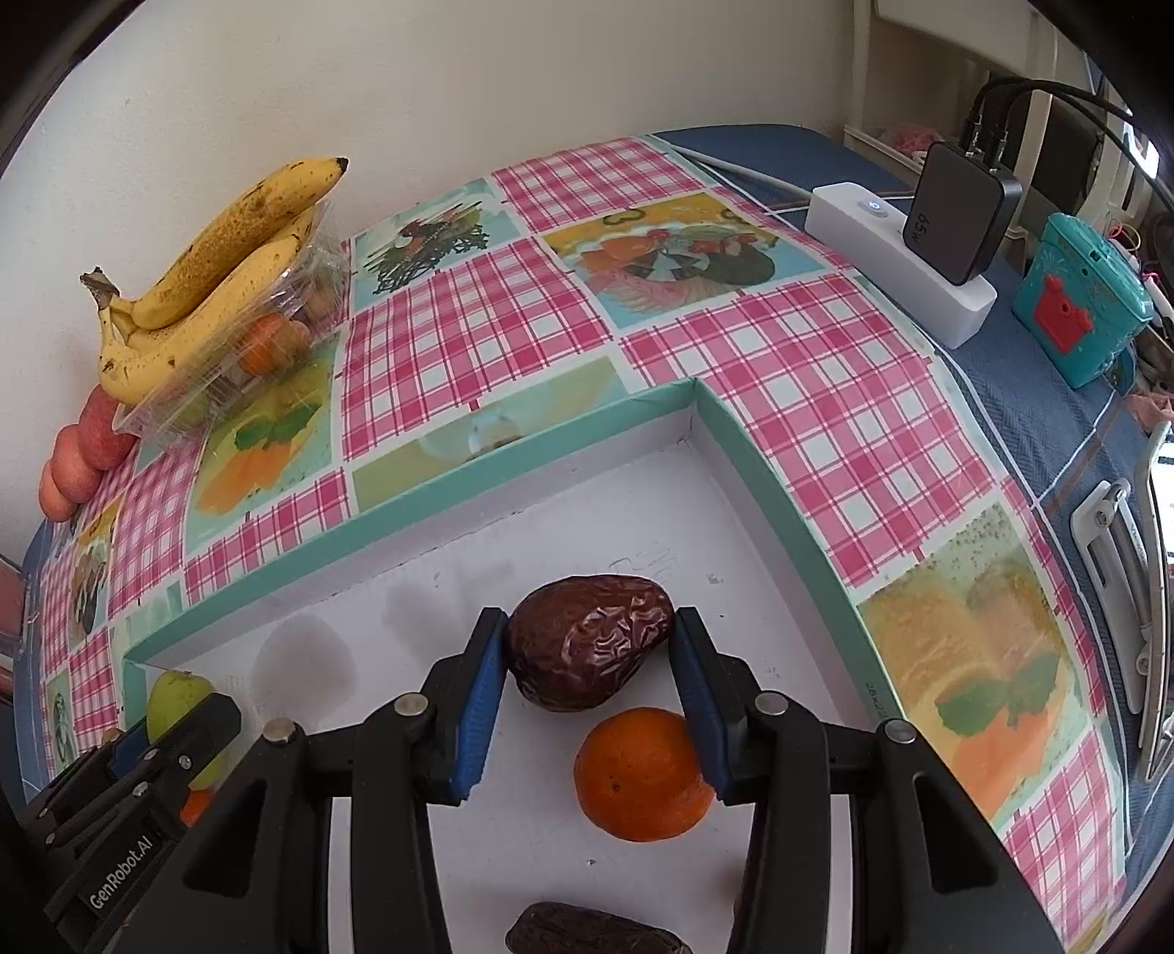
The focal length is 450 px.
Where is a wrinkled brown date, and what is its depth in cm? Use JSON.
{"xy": [591, 643], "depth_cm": 10.1}
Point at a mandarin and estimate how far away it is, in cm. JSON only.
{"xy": [641, 773], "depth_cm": 8.7}
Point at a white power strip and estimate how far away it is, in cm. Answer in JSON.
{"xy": [894, 257], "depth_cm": 16.0}
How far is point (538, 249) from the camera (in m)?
0.22
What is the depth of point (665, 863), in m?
0.10
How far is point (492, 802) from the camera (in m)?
0.11
